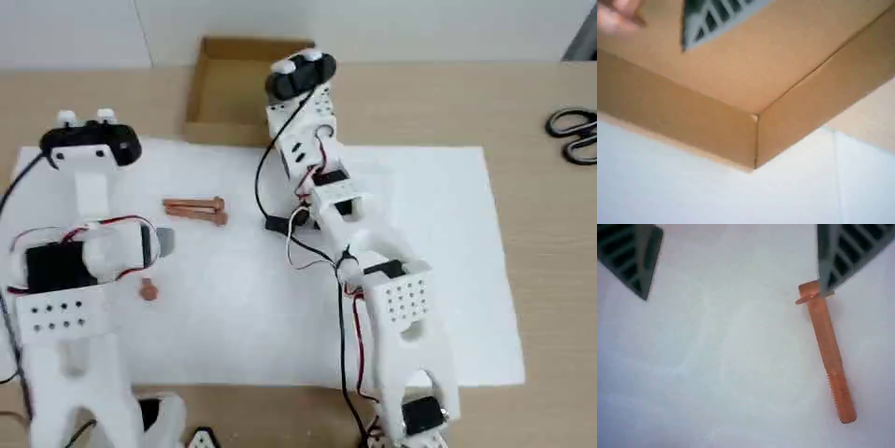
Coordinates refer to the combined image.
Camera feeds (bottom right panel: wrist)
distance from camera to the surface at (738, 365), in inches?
9.6

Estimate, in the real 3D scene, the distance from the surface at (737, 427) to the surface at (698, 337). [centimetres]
11.6

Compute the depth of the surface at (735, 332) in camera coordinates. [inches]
9.4

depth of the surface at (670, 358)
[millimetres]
241

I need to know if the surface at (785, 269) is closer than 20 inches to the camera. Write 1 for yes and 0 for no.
1

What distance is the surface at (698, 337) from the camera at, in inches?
9.4

